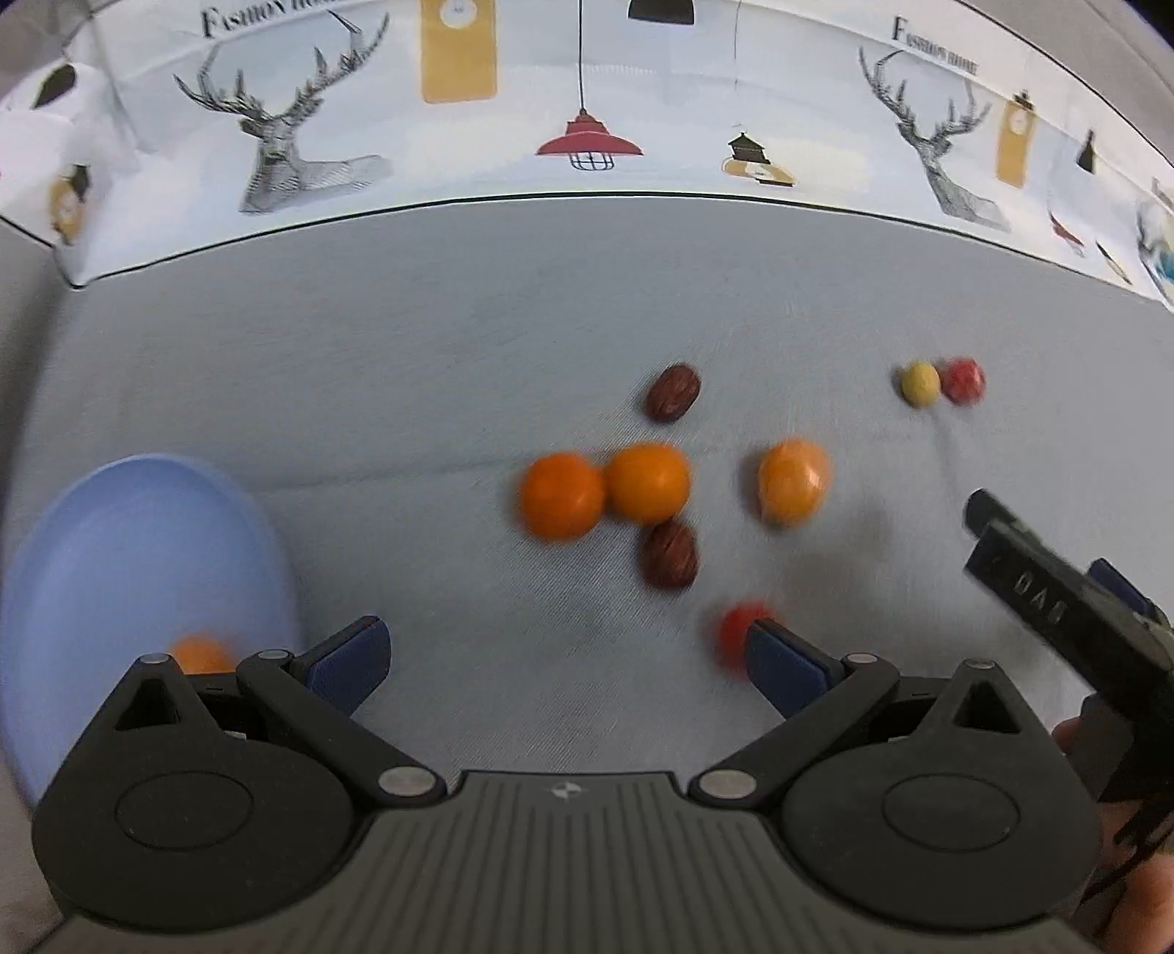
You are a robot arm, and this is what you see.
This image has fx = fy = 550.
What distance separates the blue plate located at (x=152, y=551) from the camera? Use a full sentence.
Measured from the camera, the blue plate located at (x=152, y=551) is 20.3 centimeters away.
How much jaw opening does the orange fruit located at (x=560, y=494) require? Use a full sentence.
Measured across, the orange fruit located at (x=560, y=494) comes to 3.5 centimeters.
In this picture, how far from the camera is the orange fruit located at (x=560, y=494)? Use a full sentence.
The camera sees the orange fruit located at (x=560, y=494) at a depth of 21.8 centimeters.
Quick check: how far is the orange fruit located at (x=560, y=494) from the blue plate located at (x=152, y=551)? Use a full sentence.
A straight line from the orange fruit located at (x=560, y=494) to the blue plate located at (x=152, y=551) would be 19.8 centimeters long.
